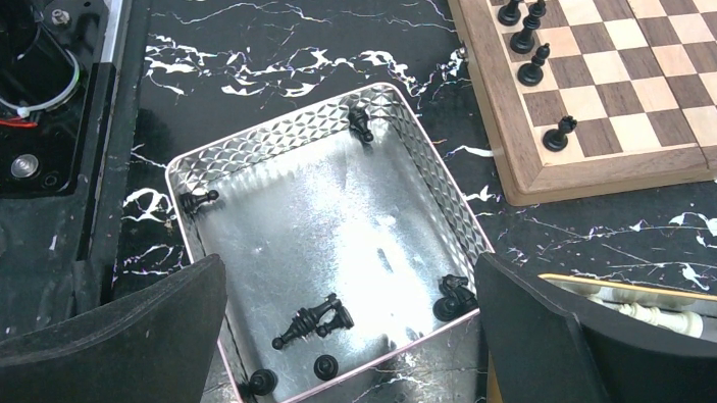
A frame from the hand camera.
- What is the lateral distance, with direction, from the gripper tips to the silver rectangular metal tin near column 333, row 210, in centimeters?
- Left: 1.5 centimeters.
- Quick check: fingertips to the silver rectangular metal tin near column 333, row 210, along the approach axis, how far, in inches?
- 5.0 inches.
